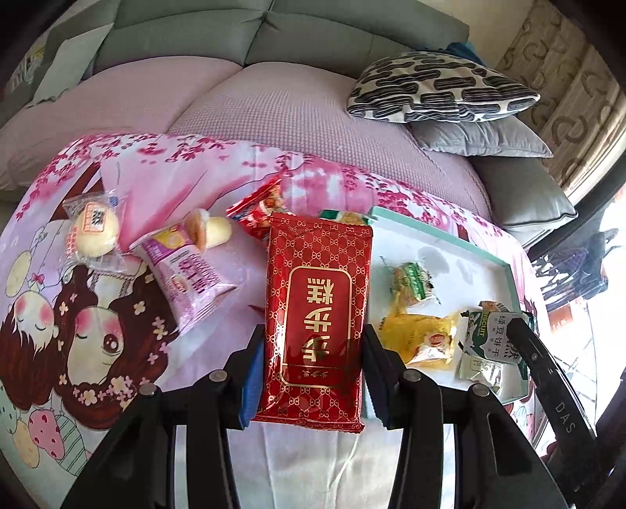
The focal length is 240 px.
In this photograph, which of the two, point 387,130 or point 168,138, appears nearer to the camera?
point 168,138

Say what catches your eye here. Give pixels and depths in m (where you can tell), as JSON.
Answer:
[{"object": "large red patterned snack packet", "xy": [318, 313], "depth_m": 0.115}, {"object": "purple cake packet", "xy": [187, 274], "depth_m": 0.180}, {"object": "small red packet", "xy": [256, 211], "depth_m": 0.211}, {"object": "round bun packet", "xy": [93, 229]}, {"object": "yellow packet", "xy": [421, 336], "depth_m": 0.185}]

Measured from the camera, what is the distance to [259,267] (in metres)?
0.232

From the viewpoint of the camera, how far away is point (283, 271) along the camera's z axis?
0.394 feet

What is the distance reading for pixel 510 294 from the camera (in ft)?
0.995

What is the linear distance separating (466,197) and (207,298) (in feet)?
1.716

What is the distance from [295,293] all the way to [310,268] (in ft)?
0.050

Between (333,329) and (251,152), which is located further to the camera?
(251,152)

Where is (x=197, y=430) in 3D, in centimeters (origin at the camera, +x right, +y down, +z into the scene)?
(-3.2, 4.5, 5.0)

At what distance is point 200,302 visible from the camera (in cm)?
17.7

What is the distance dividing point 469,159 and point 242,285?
0.661m

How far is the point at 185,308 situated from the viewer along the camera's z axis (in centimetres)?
16.8

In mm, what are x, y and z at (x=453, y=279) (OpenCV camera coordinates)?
(199, 14, 296)

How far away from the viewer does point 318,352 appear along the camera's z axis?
0.108 metres

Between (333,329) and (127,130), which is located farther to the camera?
(127,130)

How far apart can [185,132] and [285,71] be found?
0.401m

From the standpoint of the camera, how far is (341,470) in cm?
16.0

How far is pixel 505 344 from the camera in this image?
14.1 cm
